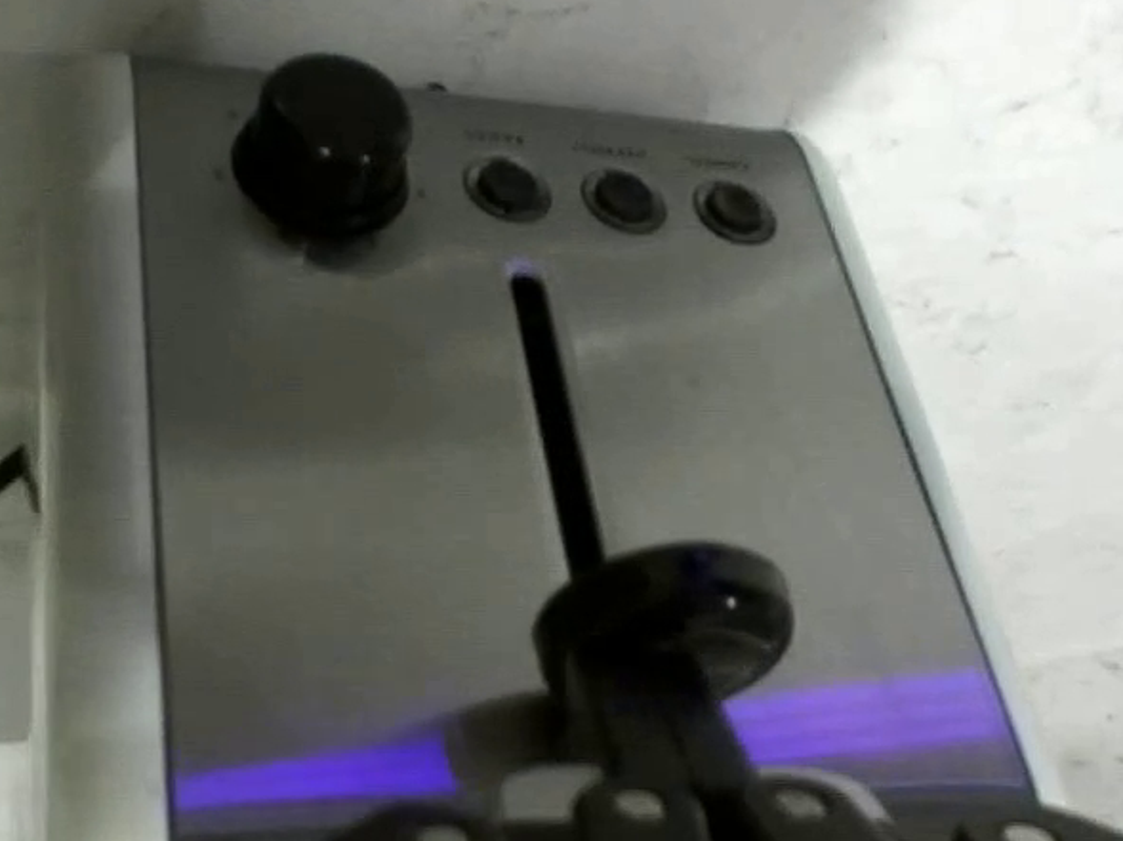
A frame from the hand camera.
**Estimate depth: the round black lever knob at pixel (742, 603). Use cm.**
Roughly 16.1 centimeters

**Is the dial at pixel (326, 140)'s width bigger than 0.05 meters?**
No

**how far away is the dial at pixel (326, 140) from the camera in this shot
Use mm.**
Roughly 217 millimeters

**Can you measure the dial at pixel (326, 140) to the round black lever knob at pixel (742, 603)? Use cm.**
Roughly 10.4 centimeters

